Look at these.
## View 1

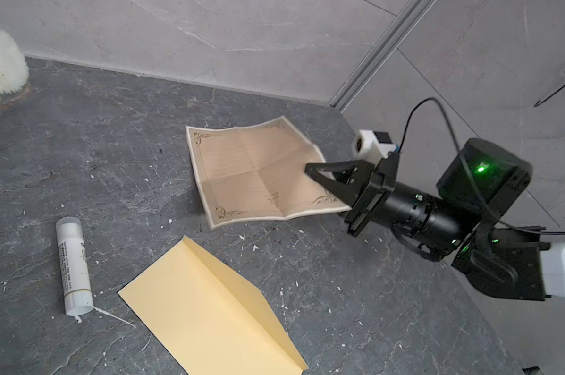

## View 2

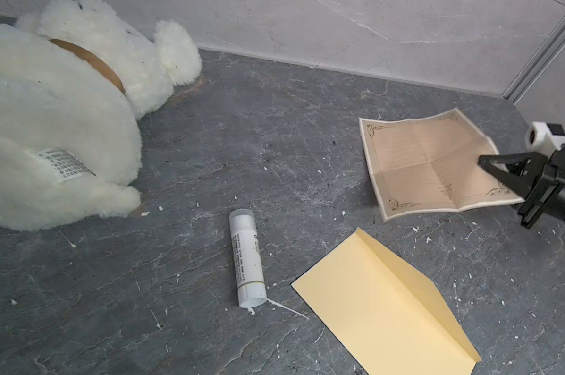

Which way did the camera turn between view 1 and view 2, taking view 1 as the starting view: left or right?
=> Left
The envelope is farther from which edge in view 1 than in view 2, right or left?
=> Right
